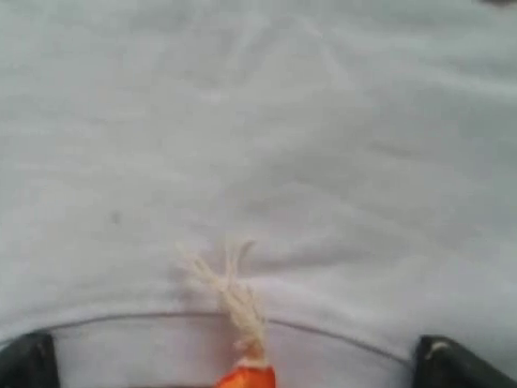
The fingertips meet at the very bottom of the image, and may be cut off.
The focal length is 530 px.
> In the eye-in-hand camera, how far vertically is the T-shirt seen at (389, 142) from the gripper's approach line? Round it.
Up 0.05 metres
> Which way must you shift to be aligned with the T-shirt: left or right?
Right
